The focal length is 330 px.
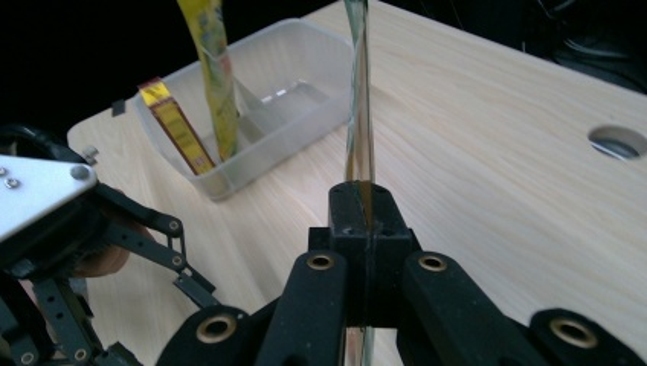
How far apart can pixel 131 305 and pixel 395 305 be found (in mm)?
318

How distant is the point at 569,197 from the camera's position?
29.9 cm

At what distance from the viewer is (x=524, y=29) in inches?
51.58

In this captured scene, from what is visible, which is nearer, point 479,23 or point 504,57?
point 504,57

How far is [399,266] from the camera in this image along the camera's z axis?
0.258 feet

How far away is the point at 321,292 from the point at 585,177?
0.351 metres

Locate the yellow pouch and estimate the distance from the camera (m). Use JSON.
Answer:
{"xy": [212, 69], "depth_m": 0.295}

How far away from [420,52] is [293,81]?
0.196 meters

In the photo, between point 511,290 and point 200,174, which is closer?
point 511,290

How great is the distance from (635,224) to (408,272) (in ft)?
1.032

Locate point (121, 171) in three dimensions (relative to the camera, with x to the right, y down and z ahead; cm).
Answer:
(-27.3, -1.7, 44.6)

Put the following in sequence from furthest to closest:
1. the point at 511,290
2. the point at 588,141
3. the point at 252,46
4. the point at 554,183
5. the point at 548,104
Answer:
the point at 252,46 > the point at 548,104 > the point at 588,141 > the point at 554,183 > the point at 511,290

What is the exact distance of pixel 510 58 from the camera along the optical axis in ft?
1.467

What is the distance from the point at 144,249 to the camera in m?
0.197

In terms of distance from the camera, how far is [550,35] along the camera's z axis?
1.471 meters

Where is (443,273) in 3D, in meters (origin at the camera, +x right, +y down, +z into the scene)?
(0.025, 0.018, 0.067)

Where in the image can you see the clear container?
(298, 69)

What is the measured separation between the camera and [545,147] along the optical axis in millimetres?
341

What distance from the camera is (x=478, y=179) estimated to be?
331 millimetres

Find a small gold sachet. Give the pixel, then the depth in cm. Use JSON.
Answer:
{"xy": [176, 127], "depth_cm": 30.6}
